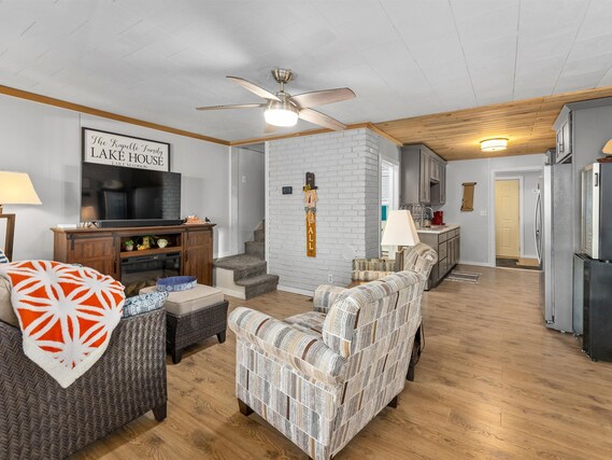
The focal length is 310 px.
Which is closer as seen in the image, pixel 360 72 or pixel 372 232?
pixel 360 72

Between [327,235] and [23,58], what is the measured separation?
3.50 metres

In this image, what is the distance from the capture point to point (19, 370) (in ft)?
4.34

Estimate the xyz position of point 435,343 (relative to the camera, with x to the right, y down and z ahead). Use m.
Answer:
(1.22, 1.06, 2.87)

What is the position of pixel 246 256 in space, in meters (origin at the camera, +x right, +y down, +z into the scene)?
(-1.02, 0.47, 5.46)

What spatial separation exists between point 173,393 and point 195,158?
3.74m

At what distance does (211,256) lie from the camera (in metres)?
4.79

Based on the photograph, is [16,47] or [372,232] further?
[372,232]

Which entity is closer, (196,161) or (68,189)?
(68,189)

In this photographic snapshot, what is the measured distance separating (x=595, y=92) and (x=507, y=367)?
270 cm

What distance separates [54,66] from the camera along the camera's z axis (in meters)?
2.70

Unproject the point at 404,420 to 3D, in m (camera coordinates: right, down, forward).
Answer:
(0.59, 1.13, 1.82)

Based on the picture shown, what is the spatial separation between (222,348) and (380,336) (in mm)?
1826

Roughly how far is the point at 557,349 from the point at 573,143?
1.97 meters

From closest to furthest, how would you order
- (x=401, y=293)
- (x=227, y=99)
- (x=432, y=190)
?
(x=401, y=293)
(x=227, y=99)
(x=432, y=190)

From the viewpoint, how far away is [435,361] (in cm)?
253

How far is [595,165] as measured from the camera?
2.39 metres

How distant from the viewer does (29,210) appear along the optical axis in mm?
3423

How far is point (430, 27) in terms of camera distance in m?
1.98

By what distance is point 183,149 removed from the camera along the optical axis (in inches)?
190

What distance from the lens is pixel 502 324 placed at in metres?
3.28

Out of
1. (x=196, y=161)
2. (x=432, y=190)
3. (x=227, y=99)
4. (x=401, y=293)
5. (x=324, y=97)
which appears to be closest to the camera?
(x=401, y=293)

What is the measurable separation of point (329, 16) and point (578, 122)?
2.71m
